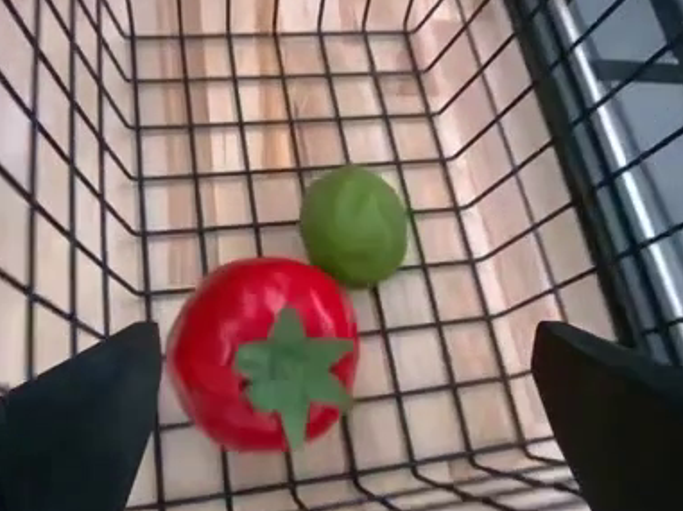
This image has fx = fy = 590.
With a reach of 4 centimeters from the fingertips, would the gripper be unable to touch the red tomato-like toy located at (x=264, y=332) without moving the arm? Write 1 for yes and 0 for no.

1

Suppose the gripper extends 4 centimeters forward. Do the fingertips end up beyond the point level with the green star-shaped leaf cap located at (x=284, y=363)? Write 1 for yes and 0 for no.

0

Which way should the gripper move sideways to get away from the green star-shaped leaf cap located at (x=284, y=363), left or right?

right

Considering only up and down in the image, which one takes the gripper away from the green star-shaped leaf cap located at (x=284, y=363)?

up

